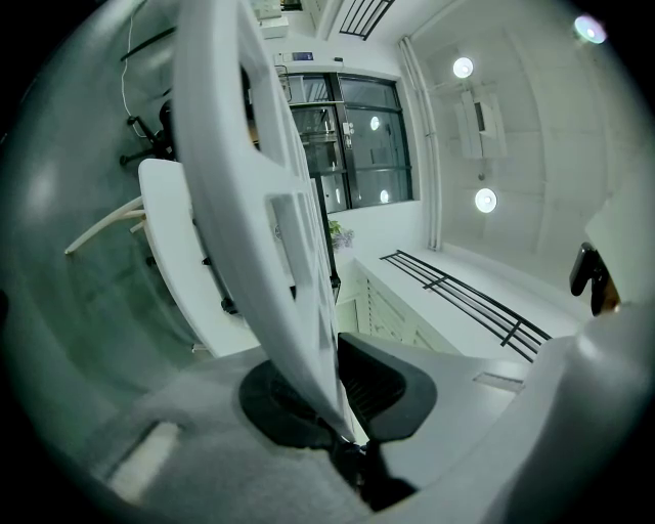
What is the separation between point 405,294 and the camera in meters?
2.13

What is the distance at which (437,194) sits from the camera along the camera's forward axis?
3035 millimetres

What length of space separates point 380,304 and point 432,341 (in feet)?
4.83

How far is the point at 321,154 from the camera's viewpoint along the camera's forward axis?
8.984 feet

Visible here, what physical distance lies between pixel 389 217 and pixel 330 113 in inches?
101.00

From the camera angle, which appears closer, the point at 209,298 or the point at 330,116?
the point at 209,298

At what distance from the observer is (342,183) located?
3073mm

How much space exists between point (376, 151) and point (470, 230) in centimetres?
272.7

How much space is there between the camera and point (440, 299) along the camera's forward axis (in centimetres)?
201.8

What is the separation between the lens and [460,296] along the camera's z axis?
194.1 centimetres

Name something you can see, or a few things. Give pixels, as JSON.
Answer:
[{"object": "shelf", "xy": [251, 205]}]

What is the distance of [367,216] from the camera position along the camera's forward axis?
3.23 meters

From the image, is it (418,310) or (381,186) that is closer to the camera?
(418,310)

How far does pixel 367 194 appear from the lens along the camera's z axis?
128.93 inches

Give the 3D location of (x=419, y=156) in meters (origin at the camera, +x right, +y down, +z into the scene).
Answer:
(2.070, -2.304, 2.886)

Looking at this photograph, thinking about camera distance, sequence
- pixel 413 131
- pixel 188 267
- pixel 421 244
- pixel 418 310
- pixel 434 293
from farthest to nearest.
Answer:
pixel 421 244
pixel 413 131
pixel 434 293
pixel 418 310
pixel 188 267

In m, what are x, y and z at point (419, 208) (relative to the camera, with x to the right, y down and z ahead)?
(2.216, -1.182, 3.398)

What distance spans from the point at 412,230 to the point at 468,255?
1.43m
